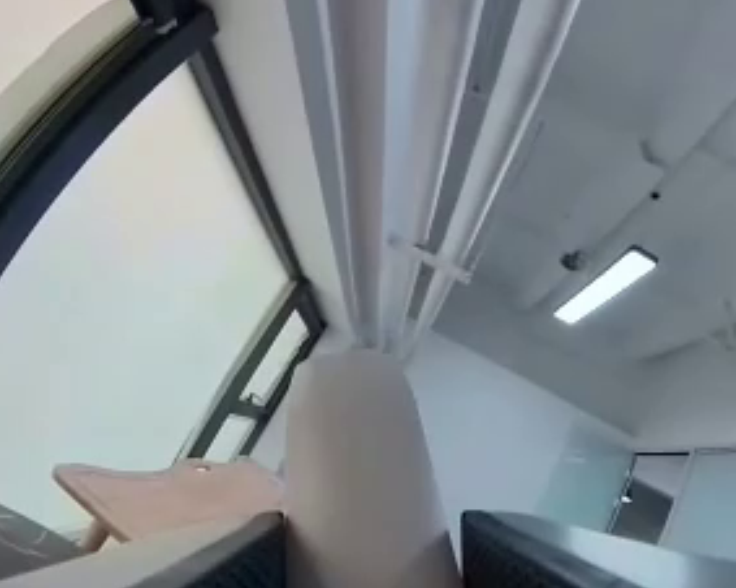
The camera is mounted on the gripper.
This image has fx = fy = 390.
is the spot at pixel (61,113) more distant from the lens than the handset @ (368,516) Yes
